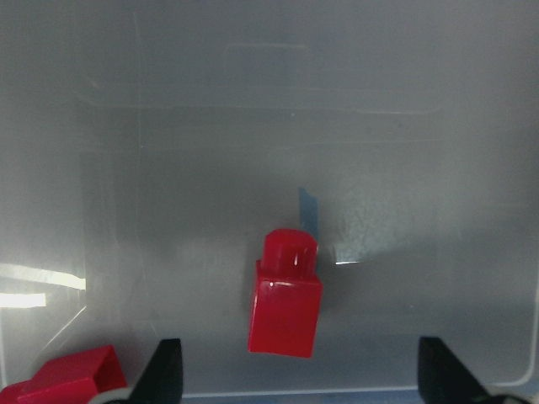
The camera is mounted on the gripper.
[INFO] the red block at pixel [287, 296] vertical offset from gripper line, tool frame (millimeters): up: 12
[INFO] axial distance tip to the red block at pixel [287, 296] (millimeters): 23
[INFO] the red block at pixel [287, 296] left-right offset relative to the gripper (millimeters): left: 5
